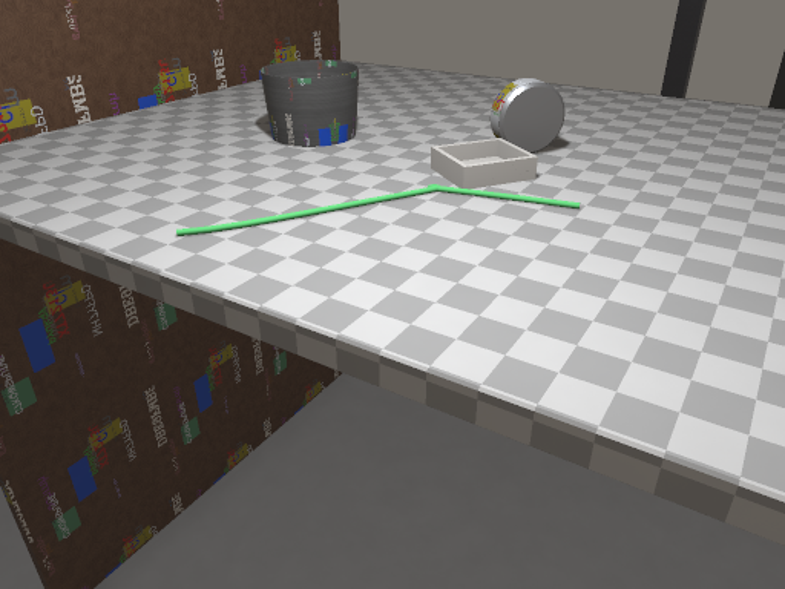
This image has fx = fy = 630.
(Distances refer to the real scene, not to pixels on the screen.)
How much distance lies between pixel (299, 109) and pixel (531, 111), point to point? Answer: approx. 11.0 inches
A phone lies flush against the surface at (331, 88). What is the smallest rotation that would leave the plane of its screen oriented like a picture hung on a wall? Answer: approx. 4 degrees
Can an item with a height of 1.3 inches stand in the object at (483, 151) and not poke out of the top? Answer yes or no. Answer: no
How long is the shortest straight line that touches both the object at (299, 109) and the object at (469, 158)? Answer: approx. 5.8 inches
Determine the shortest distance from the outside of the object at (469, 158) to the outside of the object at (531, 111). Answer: approx. 0.3 inches
